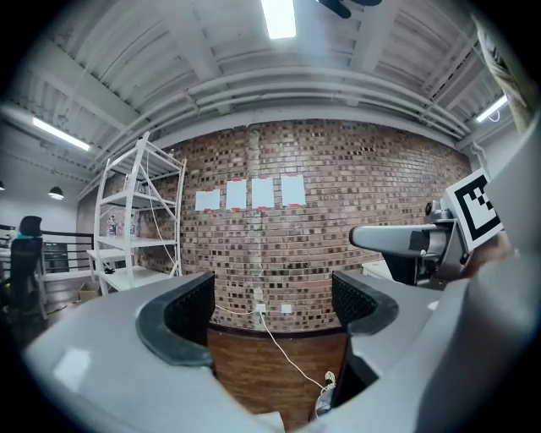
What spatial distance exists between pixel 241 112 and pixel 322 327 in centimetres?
264.4

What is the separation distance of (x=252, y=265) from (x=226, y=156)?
1.184m

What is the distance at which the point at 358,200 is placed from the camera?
3.629 ft

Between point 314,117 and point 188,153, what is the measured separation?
64.87 inches

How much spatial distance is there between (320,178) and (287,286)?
106.0 centimetres

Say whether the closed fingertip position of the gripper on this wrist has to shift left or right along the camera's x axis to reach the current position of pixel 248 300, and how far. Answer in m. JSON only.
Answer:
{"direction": "left", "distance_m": 0.240}

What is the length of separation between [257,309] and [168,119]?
254.7cm

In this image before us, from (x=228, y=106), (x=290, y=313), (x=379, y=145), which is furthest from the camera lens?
(x=228, y=106)

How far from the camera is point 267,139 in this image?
1291 millimetres

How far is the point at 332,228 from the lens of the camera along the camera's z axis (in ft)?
3.613

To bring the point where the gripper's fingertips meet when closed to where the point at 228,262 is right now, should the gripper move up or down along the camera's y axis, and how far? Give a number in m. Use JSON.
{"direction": "down", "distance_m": 0.433}

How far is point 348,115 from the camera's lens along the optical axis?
4.076 ft

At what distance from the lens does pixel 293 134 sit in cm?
126.9

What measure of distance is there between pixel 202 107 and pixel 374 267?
8.016 ft

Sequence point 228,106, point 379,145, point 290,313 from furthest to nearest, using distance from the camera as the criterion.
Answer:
point 228,106 > point 379,145 > point 290,313

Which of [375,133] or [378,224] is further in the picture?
[375,133]

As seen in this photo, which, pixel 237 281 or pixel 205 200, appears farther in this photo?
pixel 205 200

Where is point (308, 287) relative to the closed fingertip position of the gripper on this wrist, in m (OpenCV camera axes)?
(0.314, 0.631, 0.940)

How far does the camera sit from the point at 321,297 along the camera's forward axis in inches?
40.22

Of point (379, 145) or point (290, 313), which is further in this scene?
point (379, 145)

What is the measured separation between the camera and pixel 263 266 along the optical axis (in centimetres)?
111.7

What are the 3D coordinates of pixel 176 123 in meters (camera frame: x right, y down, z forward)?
(-1.598, -1.480, 1.551)

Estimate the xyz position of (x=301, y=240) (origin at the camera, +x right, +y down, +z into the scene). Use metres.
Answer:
(0.255, 0.253, 1.116)

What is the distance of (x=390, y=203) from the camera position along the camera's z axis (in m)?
1.063

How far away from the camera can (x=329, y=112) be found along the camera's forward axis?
4.160ft

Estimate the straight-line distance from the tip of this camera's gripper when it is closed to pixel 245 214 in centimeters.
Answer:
112.3

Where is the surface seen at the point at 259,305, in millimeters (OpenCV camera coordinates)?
(-125, 898, 1065)
